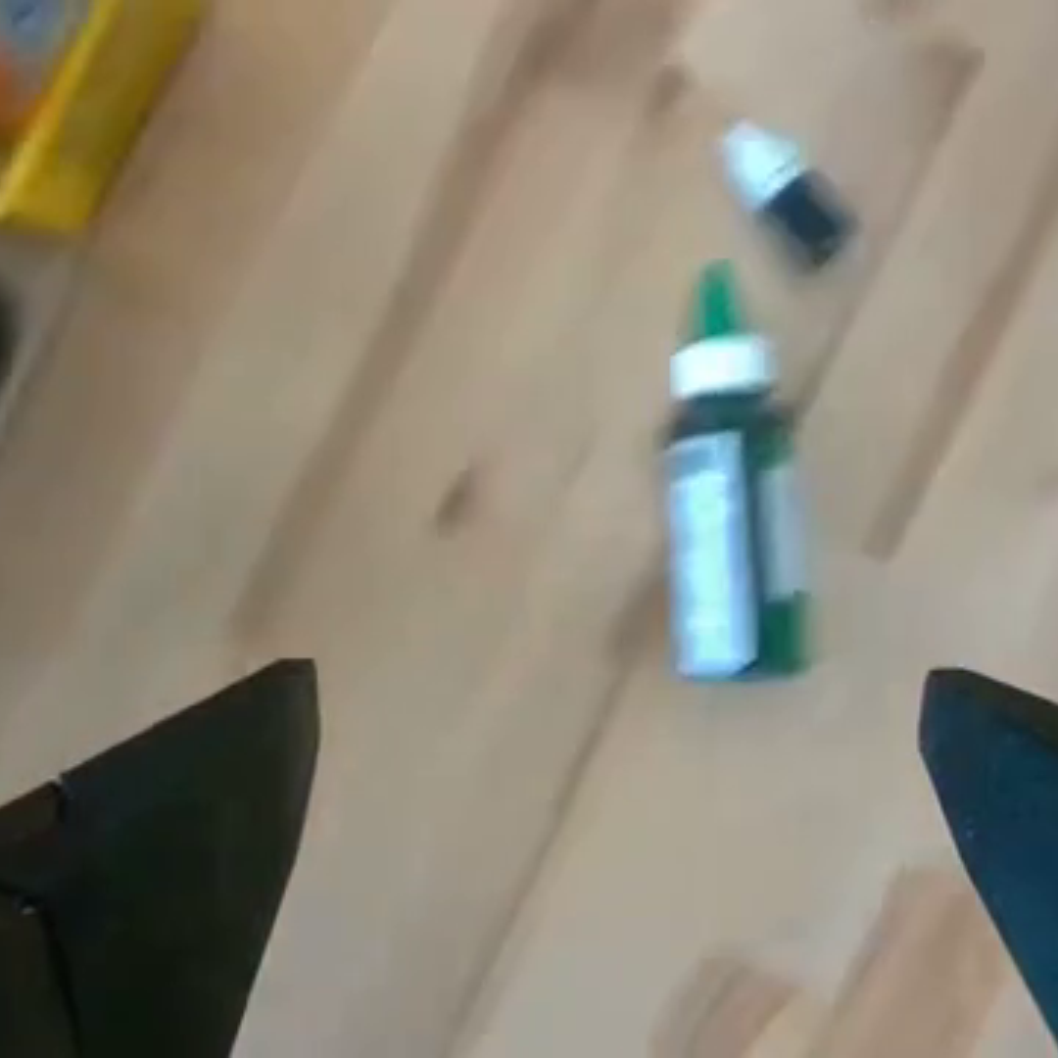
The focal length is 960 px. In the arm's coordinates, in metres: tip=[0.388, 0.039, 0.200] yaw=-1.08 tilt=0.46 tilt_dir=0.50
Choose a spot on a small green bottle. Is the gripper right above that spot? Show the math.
Small green bottle: at (742, 592)
Going straight down, the gripper lands at: (575, 668)
Error right in the image ≈ 0.044 m
Error up in the image ≈ 0.021 m
Image right, in the arm's axes = (cos(yaw), sin(yaw)) = (cos(-1.08), sin(-1.08)) = (0.471, -0.882)
Image up, in the arm's axes = (-sin(yaw), cos(yaw)) = (0.882, 0.471)
Move = error right × image right + error up × image up = 0.044 × (0.471, -0.882) + 0.021 × (0.882, 0.471) = (0.039, -0.029) m
New position = tip + move = (0.388, 0.039) + (0.039, -0.029) = (0.427, 0.010) m
Length of the move = √(0.039² + (-0.029)²) = 0.049 m
Lined up (within 0.02 m)? 0.049 ≥ 0.02, so no
